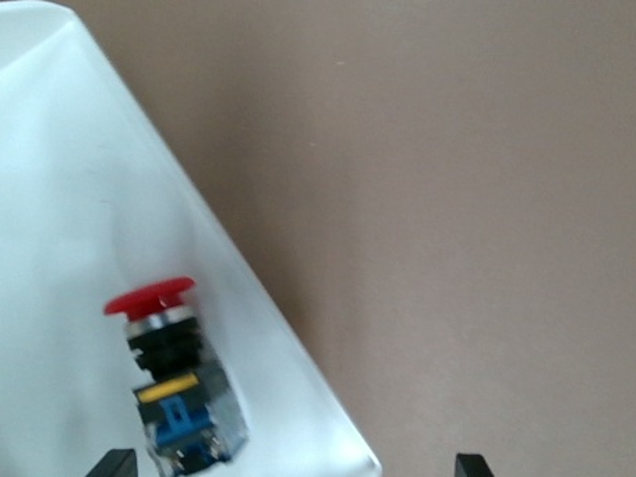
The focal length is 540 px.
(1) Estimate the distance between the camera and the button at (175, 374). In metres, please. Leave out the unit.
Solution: 0.215
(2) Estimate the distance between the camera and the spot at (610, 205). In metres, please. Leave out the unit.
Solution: 0.376
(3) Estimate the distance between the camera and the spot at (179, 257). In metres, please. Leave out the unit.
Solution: 0.250
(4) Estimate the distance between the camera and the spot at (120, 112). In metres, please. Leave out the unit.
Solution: 0.256
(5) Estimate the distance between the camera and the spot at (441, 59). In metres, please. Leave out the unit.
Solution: 0.396
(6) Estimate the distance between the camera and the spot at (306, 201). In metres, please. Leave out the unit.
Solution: 0.395
